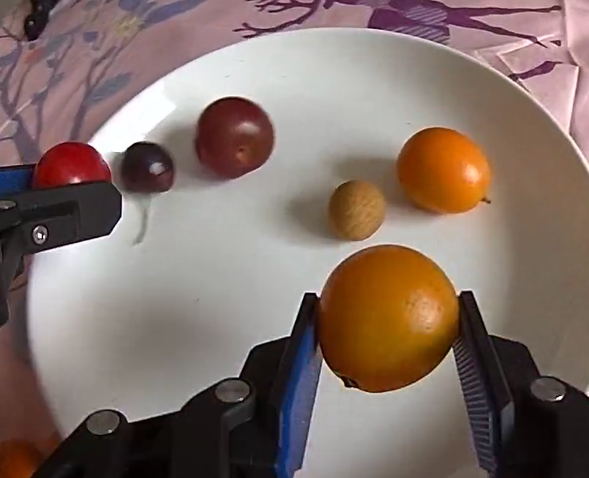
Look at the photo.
far object point (277, 175) vs point (340, 424)	point (277, 175)
straight-line distance point (340, 424) to point (167, 374)	7.6 centimetres
depth of point (167, 374)	18.4 centimetres
point (560, 193) camera range	16.6 centimetres
point (559, 305) distance from lens	14.8 centimetres
